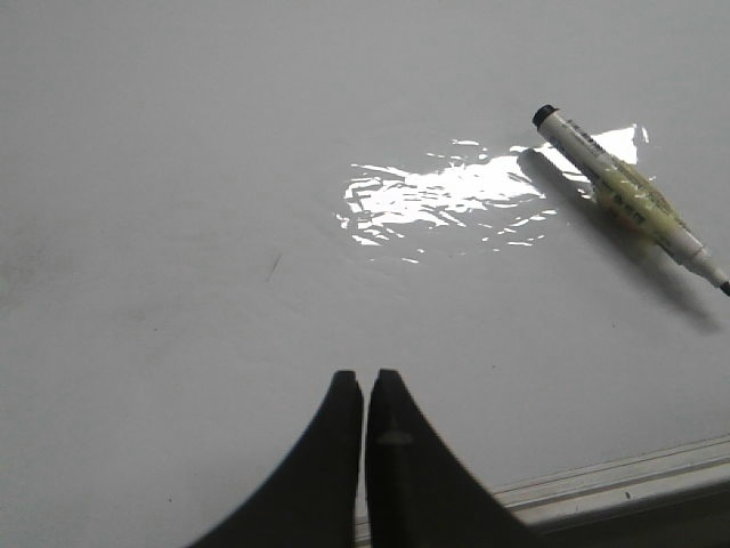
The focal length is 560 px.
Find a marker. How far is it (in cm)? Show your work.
Pixel: (624, 193)
Edge pixels: (621, 218), (649, 181)
Apparent size = √((649 − 621)² + (218 − 181)²) = 46 px
Actual size ≈ 2.2 cm
Depth = focal length × actual size / apparent size = 560 × 2.2 / 46 = 26.8 cm
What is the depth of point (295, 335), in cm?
27.1
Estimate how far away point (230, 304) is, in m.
0.278
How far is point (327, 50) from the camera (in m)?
0.344
